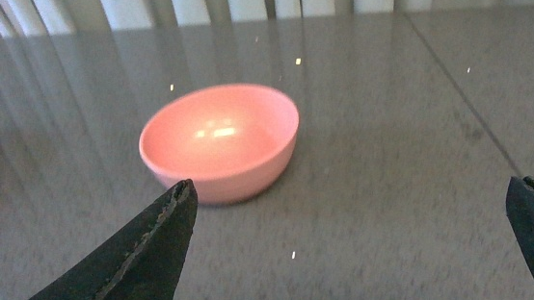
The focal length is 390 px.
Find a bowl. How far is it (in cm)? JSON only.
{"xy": [220, 140], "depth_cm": 38.7}
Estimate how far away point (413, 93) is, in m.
0.460
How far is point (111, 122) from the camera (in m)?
0.443
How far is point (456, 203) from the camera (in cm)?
31.0
